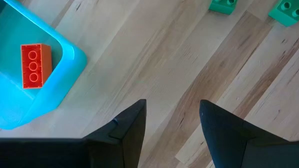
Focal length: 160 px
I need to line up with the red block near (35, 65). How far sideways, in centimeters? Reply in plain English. To line the gripper up with the red block near (35, 65), it needs to move 19.8 cm left.
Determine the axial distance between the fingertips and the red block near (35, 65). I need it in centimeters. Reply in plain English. Depth-wise, along the approach, the red block near (35, 65) lies in front of the fingers by 13.4 cm.
